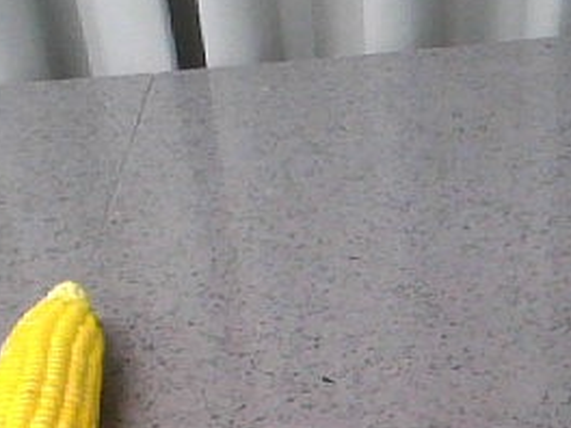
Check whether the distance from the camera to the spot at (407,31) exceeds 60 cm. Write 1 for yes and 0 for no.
1
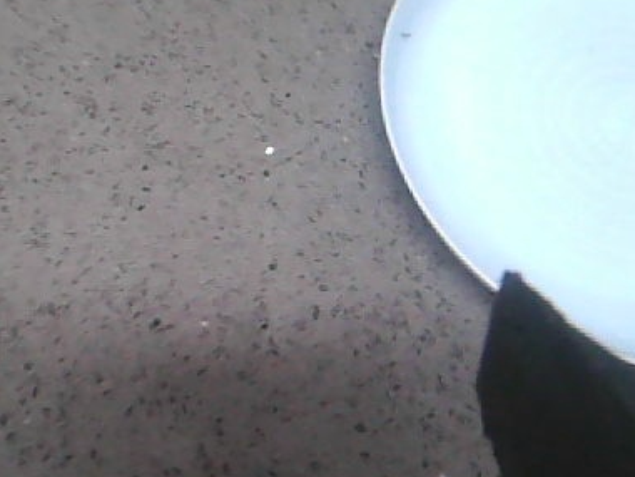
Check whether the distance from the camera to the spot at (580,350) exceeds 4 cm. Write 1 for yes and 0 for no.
1
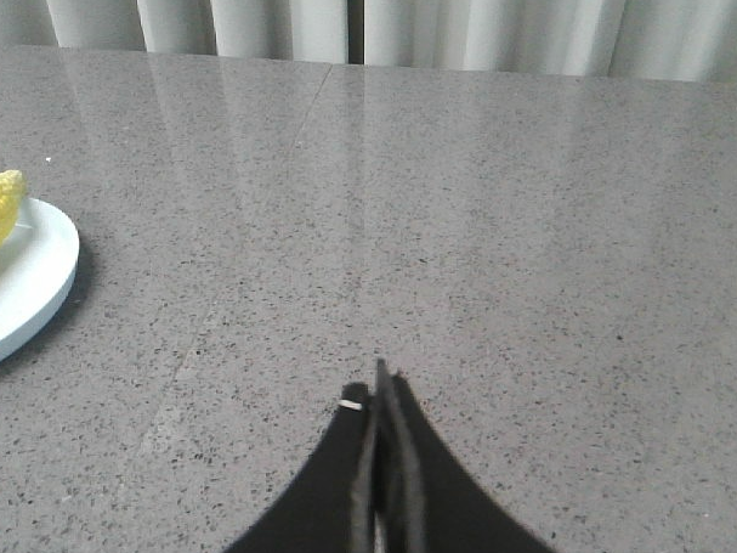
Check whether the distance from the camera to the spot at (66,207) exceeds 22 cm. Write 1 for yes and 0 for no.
1
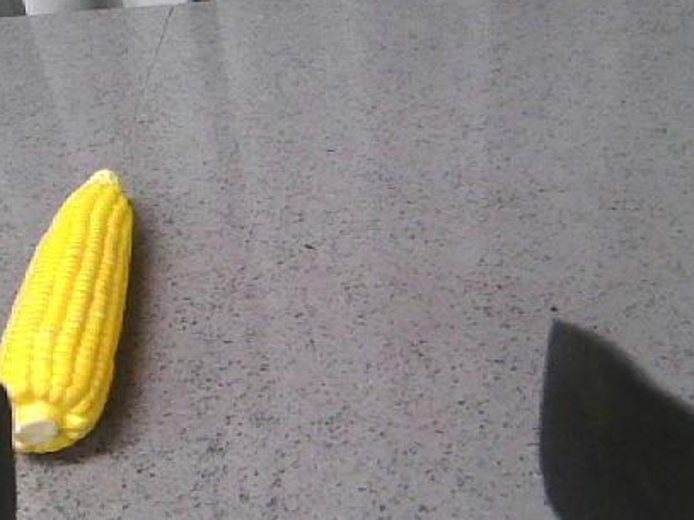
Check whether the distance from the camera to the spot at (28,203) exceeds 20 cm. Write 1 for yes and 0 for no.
1
